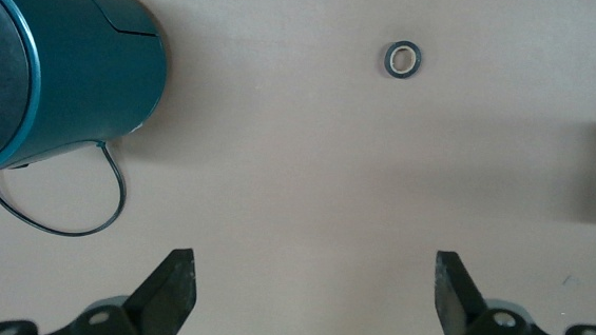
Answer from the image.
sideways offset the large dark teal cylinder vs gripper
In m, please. Left: 0.262 meters
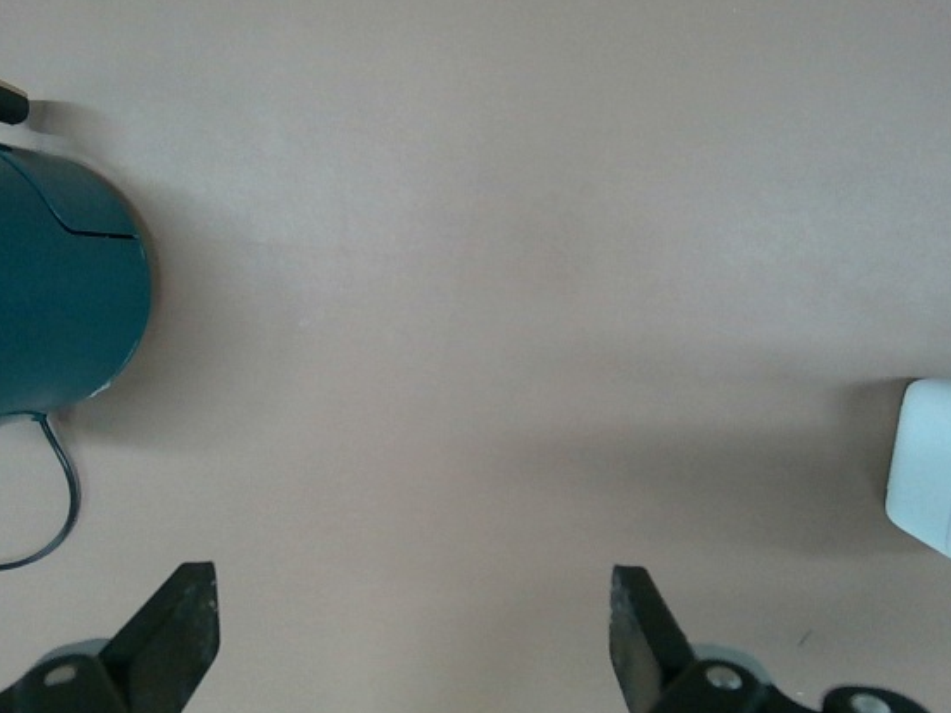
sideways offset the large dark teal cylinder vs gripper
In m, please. Left: 0.273 meters
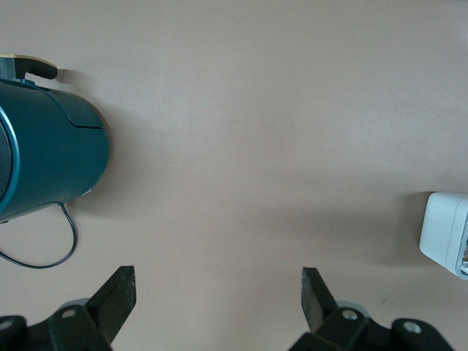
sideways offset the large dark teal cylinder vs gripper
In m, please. Left: 0.267 meters
